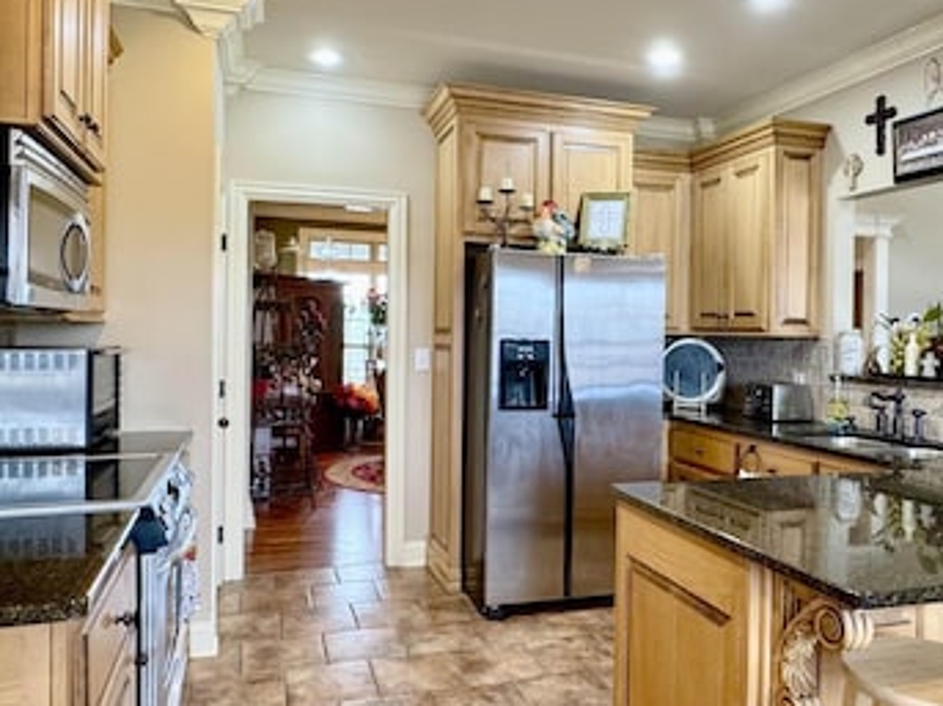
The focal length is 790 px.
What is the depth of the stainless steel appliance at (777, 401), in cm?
416.4
